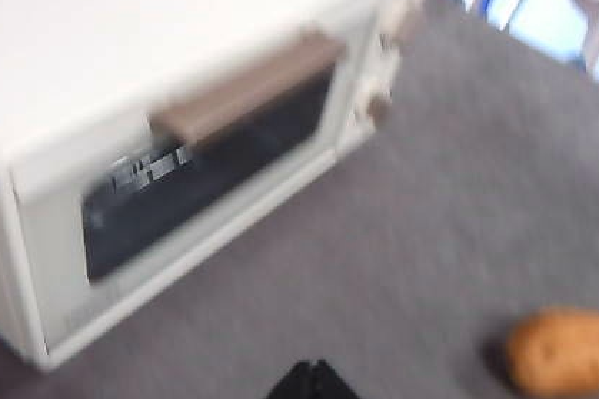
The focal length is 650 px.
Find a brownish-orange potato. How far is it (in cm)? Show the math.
Pixel: (568, 352)
Edges: (565, 308), (579, 396)
Size in pixels = √((579 − 565)² + (396 − 308)²) = 89 px
Actual size ≈ 6.1 cm
Depth = focal length × actual size / size in pixels = 650 × 6.1 / 89 = 44.6 cm
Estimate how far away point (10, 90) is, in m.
0.285
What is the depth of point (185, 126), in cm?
31.2
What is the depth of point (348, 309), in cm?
49.9
